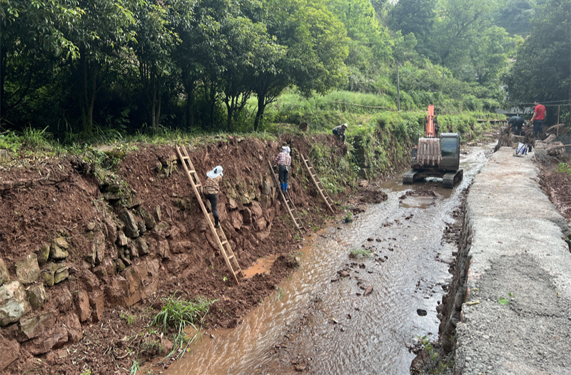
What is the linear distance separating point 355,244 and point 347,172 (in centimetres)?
720

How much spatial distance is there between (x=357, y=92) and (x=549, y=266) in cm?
2770

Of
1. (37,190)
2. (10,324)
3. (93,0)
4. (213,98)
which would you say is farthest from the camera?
(213,98)

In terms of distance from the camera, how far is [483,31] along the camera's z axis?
50.4 meters

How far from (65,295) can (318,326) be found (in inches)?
169

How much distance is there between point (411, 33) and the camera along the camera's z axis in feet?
157

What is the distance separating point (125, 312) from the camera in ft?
18.6

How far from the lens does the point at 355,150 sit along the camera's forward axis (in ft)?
60.4

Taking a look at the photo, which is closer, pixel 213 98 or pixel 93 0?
pixel 93 0

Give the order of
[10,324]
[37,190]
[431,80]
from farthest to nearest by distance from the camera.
[431,80] > [37,190] > [10,324]

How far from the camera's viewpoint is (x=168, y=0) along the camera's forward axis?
9.19m

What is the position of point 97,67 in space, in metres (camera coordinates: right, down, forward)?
(-4.93, -3.15, 8.77)

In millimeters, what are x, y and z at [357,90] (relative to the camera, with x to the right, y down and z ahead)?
(6975, -9312, 32250)

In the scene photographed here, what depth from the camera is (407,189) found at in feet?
55.3

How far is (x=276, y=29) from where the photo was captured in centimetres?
1410

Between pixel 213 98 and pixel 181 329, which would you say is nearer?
pixel 181 329

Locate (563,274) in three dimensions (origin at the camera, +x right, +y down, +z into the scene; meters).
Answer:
(4.33, 1.35, 5.22)

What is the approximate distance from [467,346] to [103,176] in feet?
20.4

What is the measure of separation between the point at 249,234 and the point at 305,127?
29.8ft

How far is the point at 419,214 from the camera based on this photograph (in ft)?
43.0

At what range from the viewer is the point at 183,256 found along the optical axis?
282 inches

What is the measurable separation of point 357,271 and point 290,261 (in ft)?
5.64

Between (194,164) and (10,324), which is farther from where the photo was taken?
(194,164)
